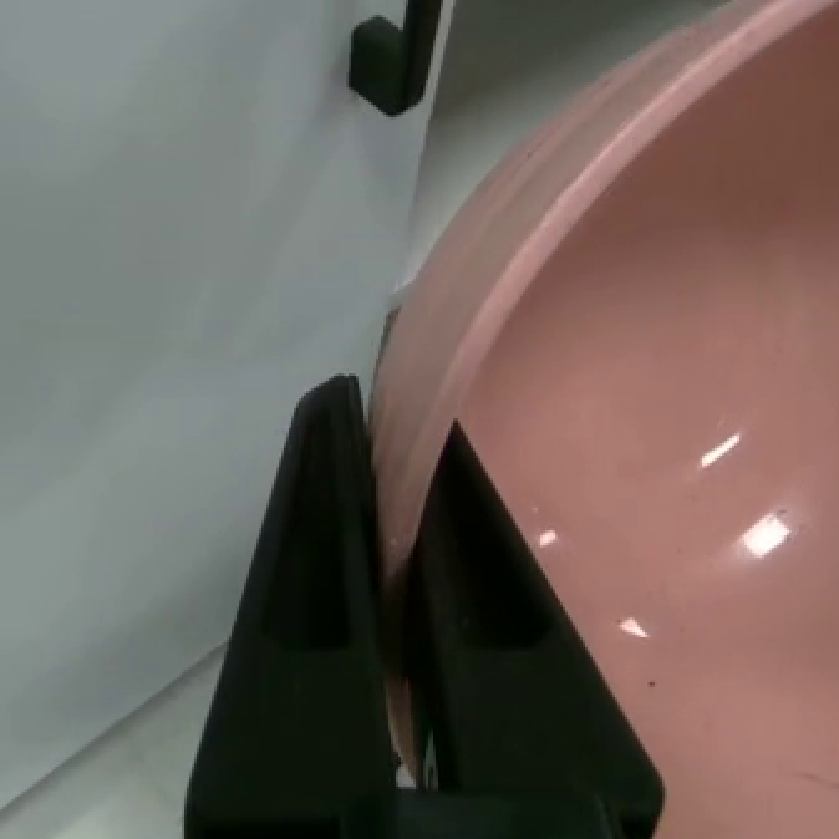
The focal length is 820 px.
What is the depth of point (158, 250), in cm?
23.9
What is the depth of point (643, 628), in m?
0.17
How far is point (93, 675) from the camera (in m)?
0.46
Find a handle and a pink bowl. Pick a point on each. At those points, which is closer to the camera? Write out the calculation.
Handle: pixel (394, 51), depth: about 22.6 cm
Pink bowl: pixel (753, 332), depth: about 15.9 cm
Comparison: 15.9 < 22.6
Closer: pink bowl
